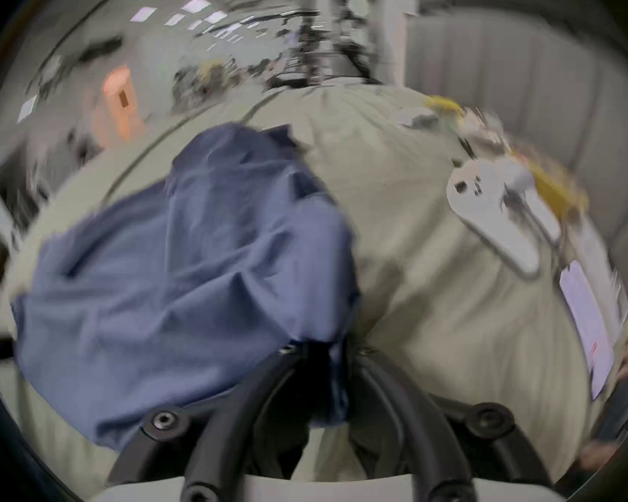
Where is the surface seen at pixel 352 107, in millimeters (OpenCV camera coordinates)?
(88, -344, 419)

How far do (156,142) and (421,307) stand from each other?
26.45 inches

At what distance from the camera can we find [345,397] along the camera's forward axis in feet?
0.27

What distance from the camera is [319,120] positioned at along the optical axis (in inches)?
14.10

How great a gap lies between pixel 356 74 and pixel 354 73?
1.39 inches

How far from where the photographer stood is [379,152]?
0.26m

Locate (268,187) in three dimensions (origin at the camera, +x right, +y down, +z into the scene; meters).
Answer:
(-0.041, -0.056, 0.178)

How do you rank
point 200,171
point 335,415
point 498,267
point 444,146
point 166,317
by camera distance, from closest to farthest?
point 335,415 < point 166,317 < point 498,267 < point 200,171 < point 444,146

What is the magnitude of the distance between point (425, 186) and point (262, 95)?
731 millimetres

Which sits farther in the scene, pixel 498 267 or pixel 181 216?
pixel 181 216

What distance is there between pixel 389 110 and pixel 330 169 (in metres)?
0.34

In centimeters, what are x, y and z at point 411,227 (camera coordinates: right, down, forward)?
(8.6, -2.1, 17.1)

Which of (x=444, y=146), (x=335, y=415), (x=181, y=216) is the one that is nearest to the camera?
(x=335, y=415)

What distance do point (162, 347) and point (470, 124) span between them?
1.831ft

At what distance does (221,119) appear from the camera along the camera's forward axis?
445 millimetres

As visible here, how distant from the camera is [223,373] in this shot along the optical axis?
100mm

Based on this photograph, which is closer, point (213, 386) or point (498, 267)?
point (213, 386)

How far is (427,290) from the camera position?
133 millimetres

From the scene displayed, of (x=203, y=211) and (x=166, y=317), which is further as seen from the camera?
(x=203, y=211)

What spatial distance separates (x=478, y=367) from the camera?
0.312 feet

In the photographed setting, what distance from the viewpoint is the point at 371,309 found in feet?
0.42

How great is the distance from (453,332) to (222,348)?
0.15 m

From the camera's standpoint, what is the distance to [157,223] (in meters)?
0.18
